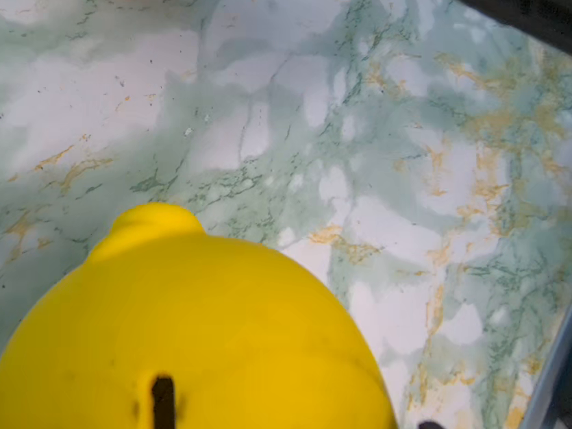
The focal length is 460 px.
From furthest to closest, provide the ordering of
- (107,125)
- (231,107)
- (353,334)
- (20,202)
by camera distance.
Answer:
(231,107) > (107,125) > (20,202) > (353,334)

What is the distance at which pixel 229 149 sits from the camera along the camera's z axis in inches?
8.79

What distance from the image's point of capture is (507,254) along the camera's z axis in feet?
1.031

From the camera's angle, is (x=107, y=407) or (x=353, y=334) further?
(x=353, y=334)

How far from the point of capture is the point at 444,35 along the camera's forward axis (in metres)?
0.351

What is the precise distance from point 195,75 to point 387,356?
158 mm

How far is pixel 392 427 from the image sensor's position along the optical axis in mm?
99

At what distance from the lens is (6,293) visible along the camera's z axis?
15.0 centimetres

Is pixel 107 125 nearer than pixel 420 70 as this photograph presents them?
Yes

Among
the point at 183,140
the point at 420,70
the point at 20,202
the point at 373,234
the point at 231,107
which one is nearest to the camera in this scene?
the point at 20,202

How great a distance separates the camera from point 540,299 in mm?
319

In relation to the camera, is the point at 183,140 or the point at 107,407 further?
the point at 183,140

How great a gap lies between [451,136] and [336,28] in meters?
0.097

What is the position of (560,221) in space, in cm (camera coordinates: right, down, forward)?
(17.3, 0.2, 35.5)

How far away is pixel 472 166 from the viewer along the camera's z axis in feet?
1.058

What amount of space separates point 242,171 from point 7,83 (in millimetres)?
112

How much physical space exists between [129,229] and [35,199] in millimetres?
85

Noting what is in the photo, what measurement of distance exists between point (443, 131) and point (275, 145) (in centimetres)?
12.8

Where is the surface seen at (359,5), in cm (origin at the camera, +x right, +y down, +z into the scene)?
(4.4, -12.7, 31.1)

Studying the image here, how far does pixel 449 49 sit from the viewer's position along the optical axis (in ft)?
1.146

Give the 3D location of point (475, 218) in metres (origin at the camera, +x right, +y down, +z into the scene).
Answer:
(0.107, 0.001, 0.309)

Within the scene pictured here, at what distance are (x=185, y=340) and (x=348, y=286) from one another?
0.163 meters

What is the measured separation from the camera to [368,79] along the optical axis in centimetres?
29.4
